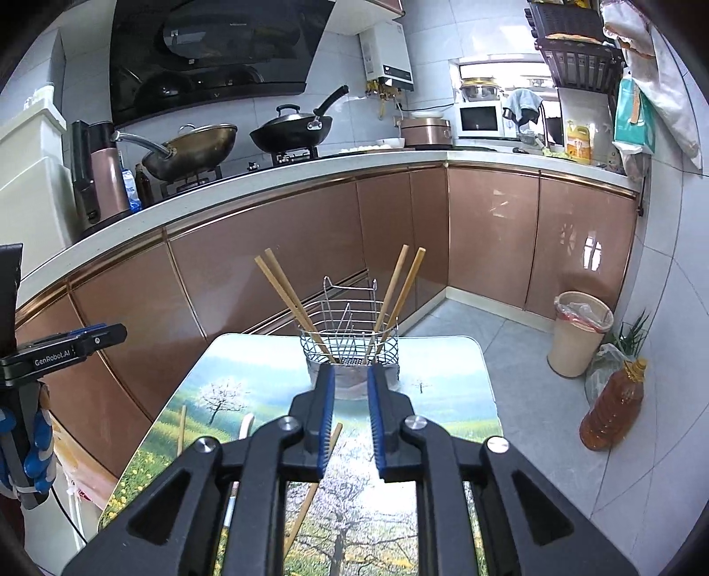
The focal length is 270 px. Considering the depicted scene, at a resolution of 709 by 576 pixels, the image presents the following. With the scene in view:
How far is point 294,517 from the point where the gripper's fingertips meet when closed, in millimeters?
273

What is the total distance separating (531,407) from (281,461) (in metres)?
1.032

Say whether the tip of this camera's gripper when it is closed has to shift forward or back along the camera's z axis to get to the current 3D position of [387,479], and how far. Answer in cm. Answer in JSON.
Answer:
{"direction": "back", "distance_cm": 6.1}

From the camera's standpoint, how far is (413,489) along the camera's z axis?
0.272 metres

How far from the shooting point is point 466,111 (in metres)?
1.281

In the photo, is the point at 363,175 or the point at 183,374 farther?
the point at 363,175

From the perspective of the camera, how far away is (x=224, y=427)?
38.2cm

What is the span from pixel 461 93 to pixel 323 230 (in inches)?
56.63

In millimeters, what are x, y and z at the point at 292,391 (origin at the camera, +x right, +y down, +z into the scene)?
(-101, 162, 448)

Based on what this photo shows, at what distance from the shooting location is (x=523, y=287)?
107.8cm

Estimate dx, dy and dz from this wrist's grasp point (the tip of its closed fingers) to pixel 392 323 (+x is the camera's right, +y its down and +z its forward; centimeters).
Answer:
(5.4, -0.4, 23.0)

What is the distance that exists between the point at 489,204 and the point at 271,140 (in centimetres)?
92.8

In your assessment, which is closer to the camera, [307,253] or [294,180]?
[294,180]

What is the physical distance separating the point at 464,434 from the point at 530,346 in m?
0.951

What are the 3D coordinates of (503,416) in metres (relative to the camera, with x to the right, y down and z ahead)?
(0.529, 0.407, 0.774)

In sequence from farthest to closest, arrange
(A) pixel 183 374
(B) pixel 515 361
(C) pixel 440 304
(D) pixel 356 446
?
(C) pixel 440 304, (B) pixel 515 361, (A) pixel 183 374, (D) pixel 356 446

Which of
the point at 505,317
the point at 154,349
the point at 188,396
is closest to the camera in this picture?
the point at 188,396

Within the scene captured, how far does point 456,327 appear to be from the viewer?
1.246m

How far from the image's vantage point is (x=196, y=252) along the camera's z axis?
53.0 centimetres

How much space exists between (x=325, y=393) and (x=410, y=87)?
6.322 feet

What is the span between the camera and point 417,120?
1.318 meters

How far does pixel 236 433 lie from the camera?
0.371m

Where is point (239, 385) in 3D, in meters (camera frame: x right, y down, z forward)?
(-0.210, 0.163, 0.468)

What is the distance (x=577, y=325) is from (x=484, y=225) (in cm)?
61.1

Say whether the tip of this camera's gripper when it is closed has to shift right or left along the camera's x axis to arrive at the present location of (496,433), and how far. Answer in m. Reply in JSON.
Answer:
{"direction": "right", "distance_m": 0.208}

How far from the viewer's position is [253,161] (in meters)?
1.052
